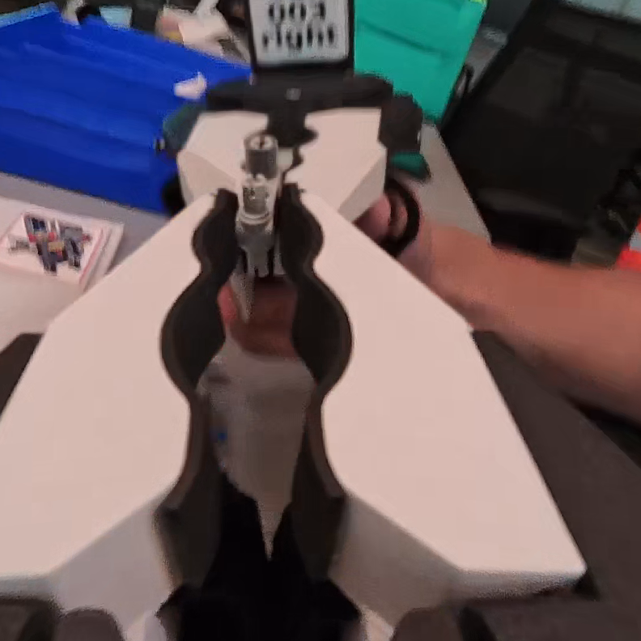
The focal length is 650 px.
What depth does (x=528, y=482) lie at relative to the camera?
7.8 centimetres

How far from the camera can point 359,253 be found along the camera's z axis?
0.114 meters

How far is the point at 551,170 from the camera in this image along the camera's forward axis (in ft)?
4.218

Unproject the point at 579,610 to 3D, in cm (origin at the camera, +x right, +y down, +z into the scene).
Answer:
(2.4, 2.7, 6.6)

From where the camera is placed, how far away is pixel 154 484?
73 millimetres

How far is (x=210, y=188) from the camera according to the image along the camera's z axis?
0.169 metres

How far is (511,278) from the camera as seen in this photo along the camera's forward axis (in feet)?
1.257

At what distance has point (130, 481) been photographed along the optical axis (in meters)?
0.074

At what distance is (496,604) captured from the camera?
0.066m

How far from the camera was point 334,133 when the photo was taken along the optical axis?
0.201 m

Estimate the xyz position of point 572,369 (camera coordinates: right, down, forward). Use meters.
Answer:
(0.148, 0.027, 0.407)
